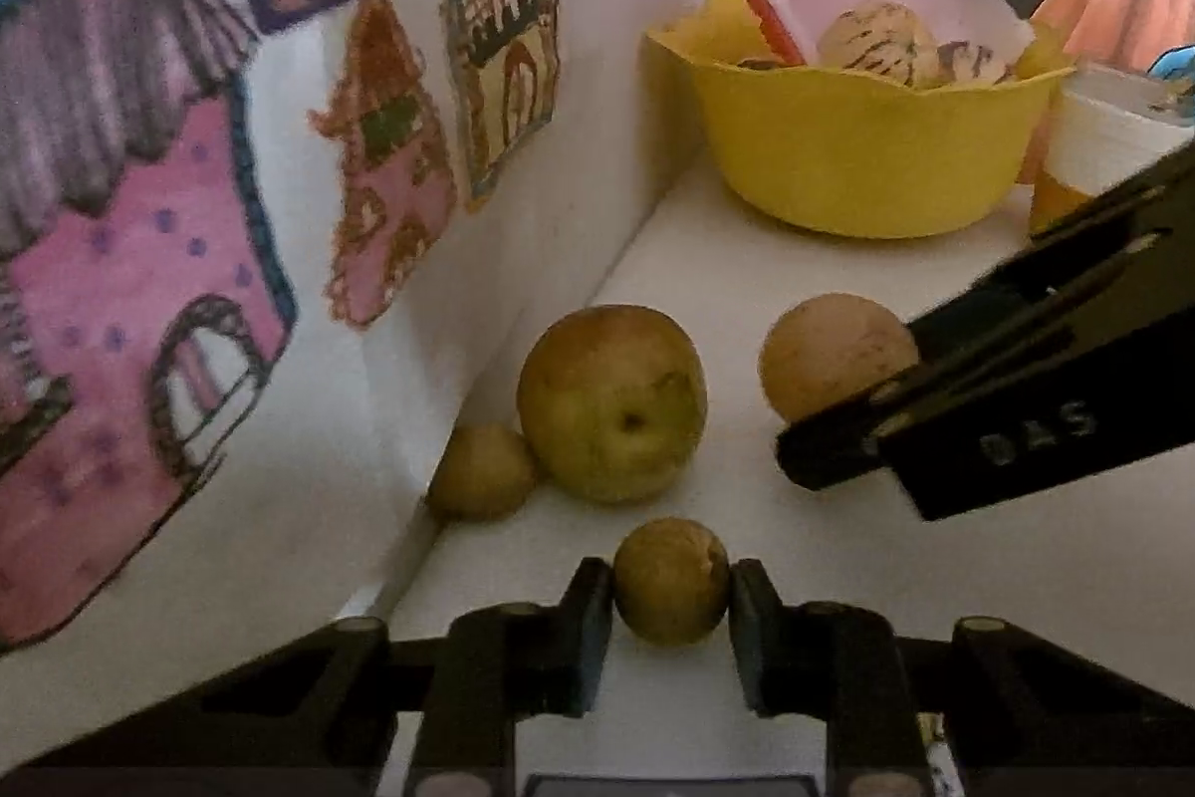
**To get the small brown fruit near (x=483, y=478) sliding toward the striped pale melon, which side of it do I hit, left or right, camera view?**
left

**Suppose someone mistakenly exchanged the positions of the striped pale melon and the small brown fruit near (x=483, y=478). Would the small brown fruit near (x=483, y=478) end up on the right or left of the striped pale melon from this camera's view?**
right

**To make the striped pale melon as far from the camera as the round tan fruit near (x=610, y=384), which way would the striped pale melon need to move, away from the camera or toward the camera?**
toward the camera

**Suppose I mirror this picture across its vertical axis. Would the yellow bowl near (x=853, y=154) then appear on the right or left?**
left

